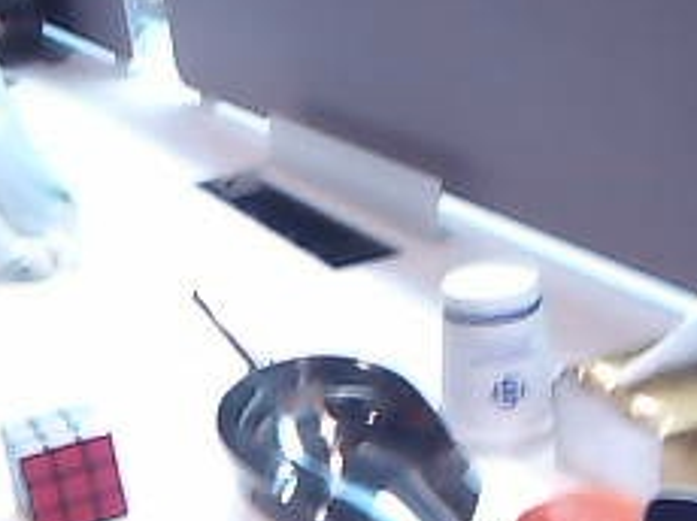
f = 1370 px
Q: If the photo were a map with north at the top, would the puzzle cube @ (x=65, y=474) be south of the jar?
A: yes
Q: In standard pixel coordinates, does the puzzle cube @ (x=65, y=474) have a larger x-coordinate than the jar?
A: no
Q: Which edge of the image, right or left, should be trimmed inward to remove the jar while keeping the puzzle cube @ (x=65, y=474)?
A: right
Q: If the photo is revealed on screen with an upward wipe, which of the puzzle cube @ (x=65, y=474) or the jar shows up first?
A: the puzzle cube
